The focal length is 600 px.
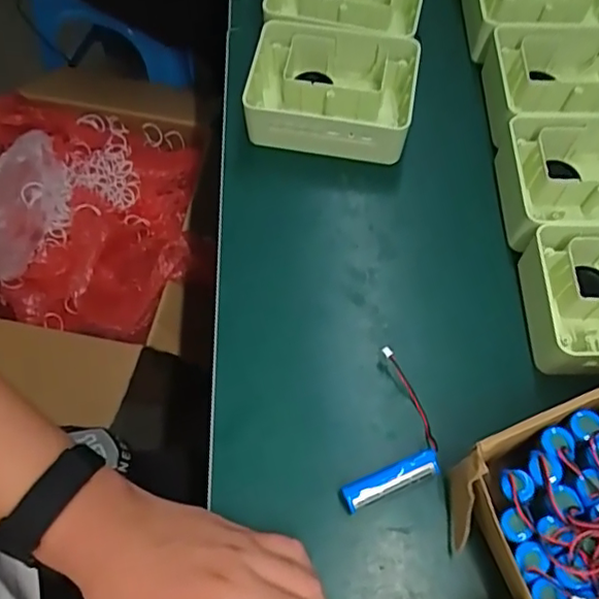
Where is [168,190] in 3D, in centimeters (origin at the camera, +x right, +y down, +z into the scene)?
(-21.4, -17.8, 97.4)

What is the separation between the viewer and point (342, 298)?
479 mm

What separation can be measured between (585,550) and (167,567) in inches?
9.23

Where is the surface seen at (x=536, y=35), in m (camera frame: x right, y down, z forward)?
(0.214, -0.238, 0.539)

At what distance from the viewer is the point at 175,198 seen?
3.219 feet

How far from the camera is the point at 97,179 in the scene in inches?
38.31

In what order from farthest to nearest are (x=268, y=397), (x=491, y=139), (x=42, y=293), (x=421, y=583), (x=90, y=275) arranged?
(x=42, y=293)
(x=90, y=275)
(x=491, y=139)
(x=268, y=397)
(x=421, y=583)

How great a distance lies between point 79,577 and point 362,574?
0.582 feet

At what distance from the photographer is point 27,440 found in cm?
35.8

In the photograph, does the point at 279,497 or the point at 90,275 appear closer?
the point at 279,497

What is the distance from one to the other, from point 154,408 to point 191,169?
1.544ft

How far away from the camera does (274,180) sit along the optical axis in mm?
529

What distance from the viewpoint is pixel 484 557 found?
0.395 meters

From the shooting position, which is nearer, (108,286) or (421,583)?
(421,583)

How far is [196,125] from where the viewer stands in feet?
3.331

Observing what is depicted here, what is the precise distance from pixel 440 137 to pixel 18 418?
412 millimetres

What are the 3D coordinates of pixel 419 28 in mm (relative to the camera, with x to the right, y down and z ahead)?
(110, -250, 549)

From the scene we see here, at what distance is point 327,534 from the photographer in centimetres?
41.0

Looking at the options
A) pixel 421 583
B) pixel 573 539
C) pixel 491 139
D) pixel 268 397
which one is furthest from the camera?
pixel 491 139

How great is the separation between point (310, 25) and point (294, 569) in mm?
441

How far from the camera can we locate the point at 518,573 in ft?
1.112

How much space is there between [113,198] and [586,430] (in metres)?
0.784

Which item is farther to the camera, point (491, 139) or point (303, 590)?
point (491, 139)
